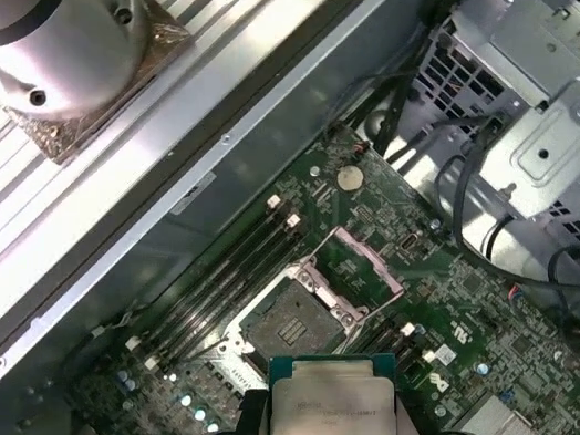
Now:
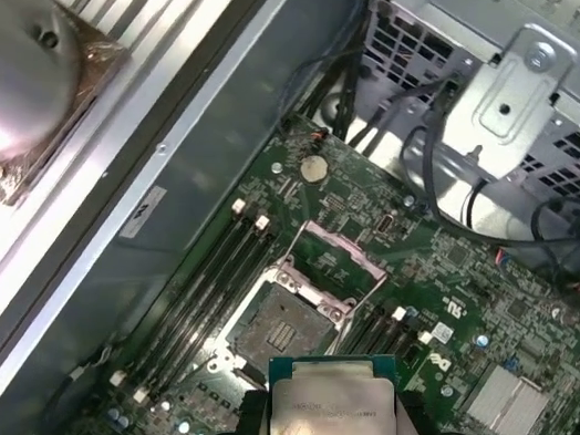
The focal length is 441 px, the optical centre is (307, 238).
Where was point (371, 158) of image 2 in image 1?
[405, 177]
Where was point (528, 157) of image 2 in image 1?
[557, 202]
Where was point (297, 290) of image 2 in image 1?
[314, 290]
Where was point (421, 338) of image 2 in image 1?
[424, 356]
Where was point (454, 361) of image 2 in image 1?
[452, 384]
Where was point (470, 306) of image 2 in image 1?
[477, 334]
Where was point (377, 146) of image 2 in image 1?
[413, 167]
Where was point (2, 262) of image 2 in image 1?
[41, 216]
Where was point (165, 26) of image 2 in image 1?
[231, 19]
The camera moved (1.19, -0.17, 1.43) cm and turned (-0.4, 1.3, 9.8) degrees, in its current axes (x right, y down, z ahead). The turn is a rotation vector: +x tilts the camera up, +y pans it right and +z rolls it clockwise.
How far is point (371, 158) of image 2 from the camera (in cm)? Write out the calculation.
Match in image 1: (405, 177)
Lens distortion: small
Corrected for the turn = (405, 177) rotated by (0.4, -1.3, -9.8) degrees = (383, 159)
Shift in x = 383 − 371 = 12 px
Pixels from centre = 383 − 307 = 76 px
Depth = (focal length × move right − pixels from centre × move ahead) / shift = (441 × 1.19 − 76 × 1.43) / 12 = (524.79 − 108.68) / 12 = 416.11 / 12 = 34.7 cm
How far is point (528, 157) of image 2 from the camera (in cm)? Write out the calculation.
Match in image 1: (557, 202)
Lens distortion: small
Corrected for the turn = (557, 202) rotated by (0.4, -1.3, -9.8) degrees = (534, 159)
Shift in x = 534 − 528 = 6 px, too small to triangulate
Depth ≈ 31.2 cm
